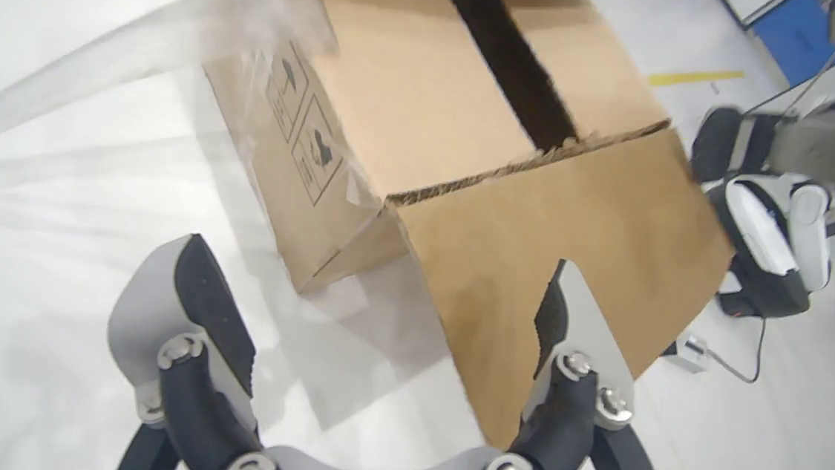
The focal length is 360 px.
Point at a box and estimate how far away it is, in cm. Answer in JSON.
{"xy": [478, 126], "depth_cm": 16.9}
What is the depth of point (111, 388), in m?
0.205
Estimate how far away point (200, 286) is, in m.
0.095
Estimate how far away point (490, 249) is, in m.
0.153
